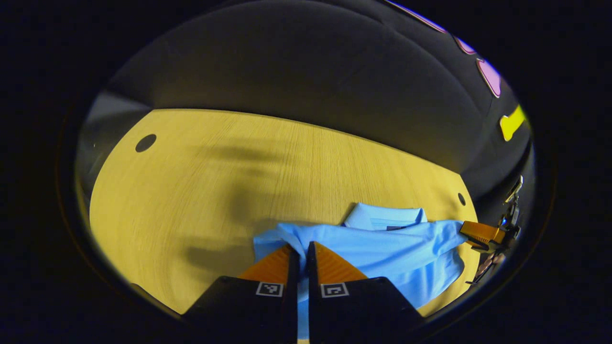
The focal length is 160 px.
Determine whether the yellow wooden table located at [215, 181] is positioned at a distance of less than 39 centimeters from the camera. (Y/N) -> Y
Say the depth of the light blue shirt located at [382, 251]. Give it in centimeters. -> 15.9 centimeters
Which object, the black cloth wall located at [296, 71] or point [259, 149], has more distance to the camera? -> point [259, 149]
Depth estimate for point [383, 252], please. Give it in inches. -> 6.2 inches
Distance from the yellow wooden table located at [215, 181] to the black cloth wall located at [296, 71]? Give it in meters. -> 0.210 meters
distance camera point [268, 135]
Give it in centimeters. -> 25.8 centimeters
